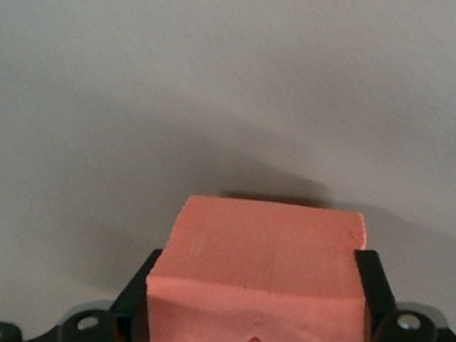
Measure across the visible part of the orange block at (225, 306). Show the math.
Actual span: about 5.5 cm
Opposite edges: (148, 301), (363, 316)
Span in pixels = sqrt((363 - 148)^2 + (316 - 301)^2) = 216 px
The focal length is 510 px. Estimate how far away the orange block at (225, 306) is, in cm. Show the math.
Distance = focal length * actual span / span in pixels = 510 * 5.5 / 216 = 13.0 cm
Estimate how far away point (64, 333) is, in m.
0.11
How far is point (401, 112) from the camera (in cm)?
19.6
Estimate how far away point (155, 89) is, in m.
0.20
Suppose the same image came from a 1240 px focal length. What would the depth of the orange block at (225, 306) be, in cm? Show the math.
Distance = focal length * actual span / span in pixels = 1240 * 5.5 / 216 = 31.6 cm
